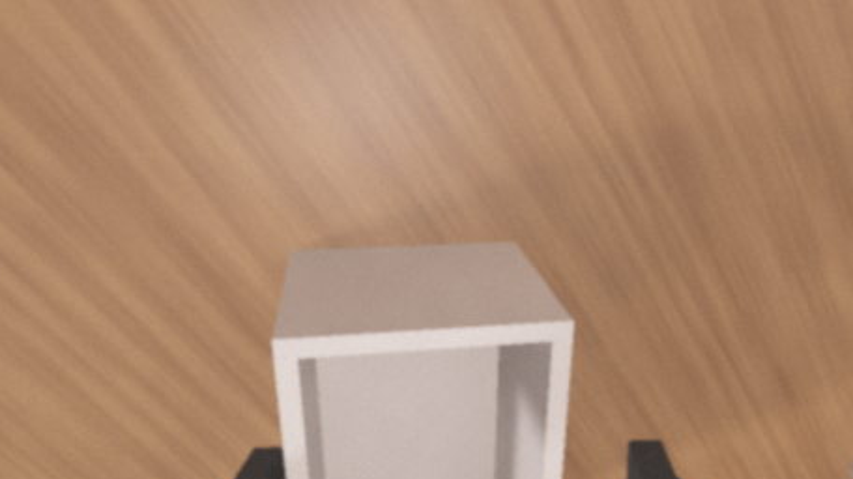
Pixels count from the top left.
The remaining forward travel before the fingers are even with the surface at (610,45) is 0.047m.
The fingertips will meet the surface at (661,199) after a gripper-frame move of 0.059m right, 0.058m up and 0.054m forward.
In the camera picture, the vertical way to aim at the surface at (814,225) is up.
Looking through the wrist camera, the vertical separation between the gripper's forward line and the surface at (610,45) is 0.101m up.
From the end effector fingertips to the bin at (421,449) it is 0.047m.
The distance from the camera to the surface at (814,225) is 0.218m.
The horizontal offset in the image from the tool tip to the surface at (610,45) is 0.040m right.
